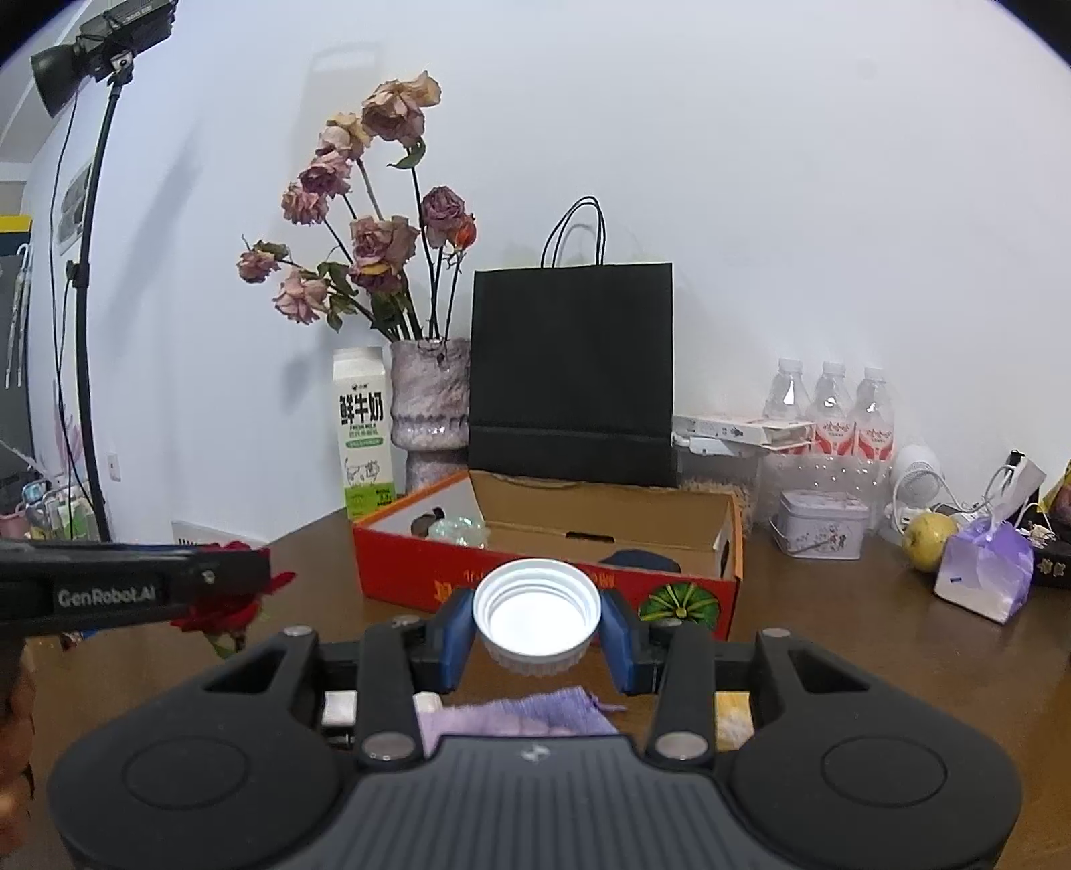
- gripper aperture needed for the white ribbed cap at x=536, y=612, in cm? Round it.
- I'd estimate 3 cm.
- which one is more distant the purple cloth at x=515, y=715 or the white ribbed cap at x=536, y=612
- I think the purple cloth.
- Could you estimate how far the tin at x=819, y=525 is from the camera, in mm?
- 509 mm from the camera.
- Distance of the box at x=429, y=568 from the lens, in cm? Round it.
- Roughly 41 cm from the viewpoint.
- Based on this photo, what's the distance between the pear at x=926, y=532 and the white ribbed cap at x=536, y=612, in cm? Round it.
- Roughly 54 cm in a straight line.
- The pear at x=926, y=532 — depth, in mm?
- Estimated at 435 mm.
